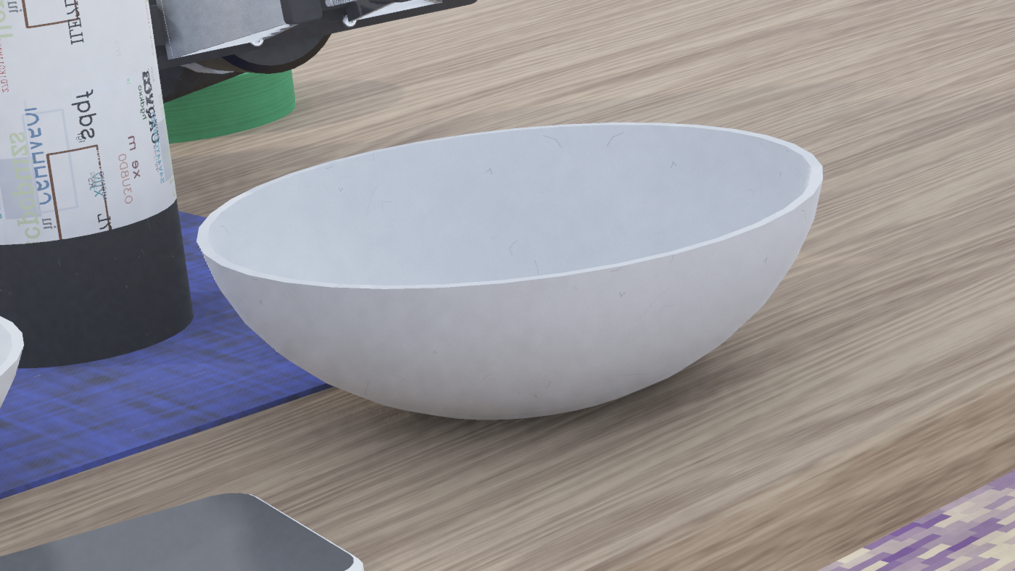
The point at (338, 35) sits 133.9 centimeters from the camera.
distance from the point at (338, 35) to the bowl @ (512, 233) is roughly 53.3 centimeters
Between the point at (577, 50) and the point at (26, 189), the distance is 47.0 centimeters.
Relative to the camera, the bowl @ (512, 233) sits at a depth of 82.5 centimeters.
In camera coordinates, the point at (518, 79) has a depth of 118.4 centimeters.
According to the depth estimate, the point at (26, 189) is 80.6 centimeters from the camera.
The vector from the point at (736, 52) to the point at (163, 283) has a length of 42.5 centimeters.
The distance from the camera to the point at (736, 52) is 119.0 centimeters.
